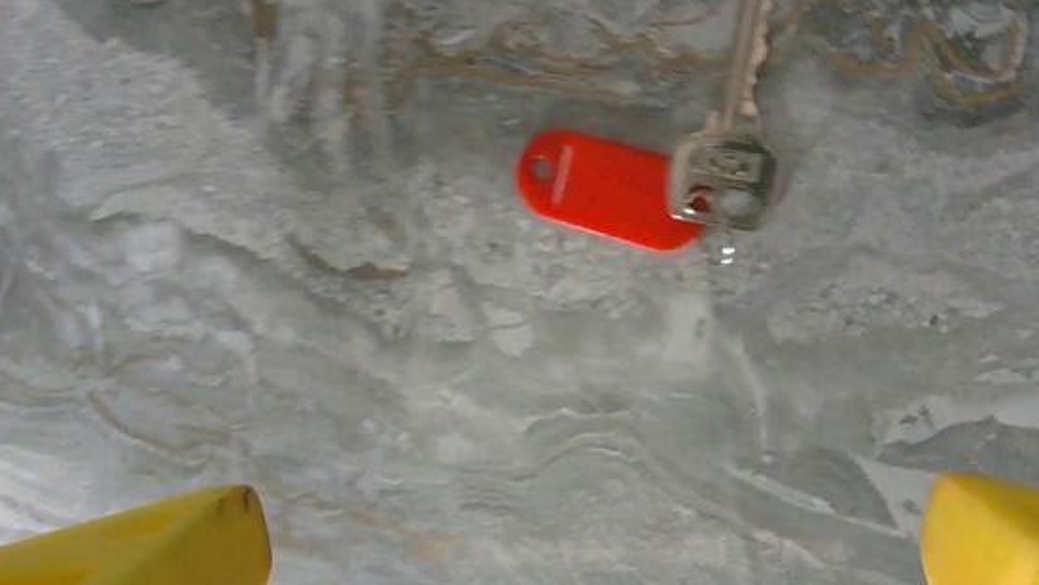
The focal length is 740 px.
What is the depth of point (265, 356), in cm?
22.0
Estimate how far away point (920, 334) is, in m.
0.16
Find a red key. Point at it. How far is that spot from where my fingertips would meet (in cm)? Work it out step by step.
Where the fingertips would meet: at (595, 517), depth ≈ 9.3 cm
Red key: at (581, 180), depth ≈ 17.9 cm
Ahead = object depth - fingertip depth = 17.9 - 9.3 = 8.6 cm
Right of the fingertips ≈ -0.2 cm
Down from the fingertips ≈ -4.9 cm
Straight-line distance = √(ahead² + right² + down²) = √(8.6² + (-0.2)² + (-4.9)²) = 9.9 cm
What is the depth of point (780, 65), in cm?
16.3
